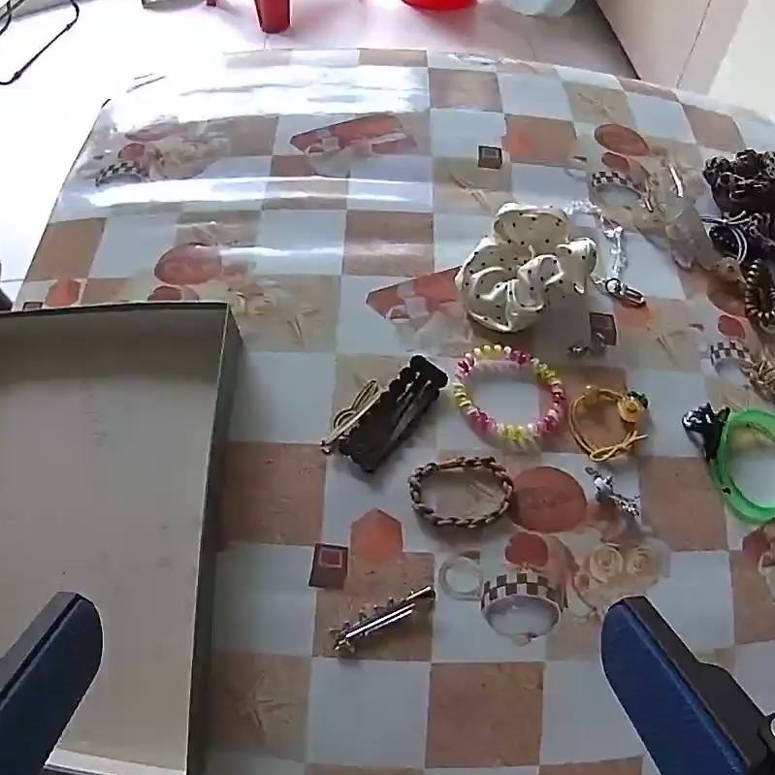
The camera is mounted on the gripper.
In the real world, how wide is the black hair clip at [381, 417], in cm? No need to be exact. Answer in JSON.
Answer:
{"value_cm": 4}
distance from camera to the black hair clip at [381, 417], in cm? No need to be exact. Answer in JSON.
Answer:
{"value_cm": 37}
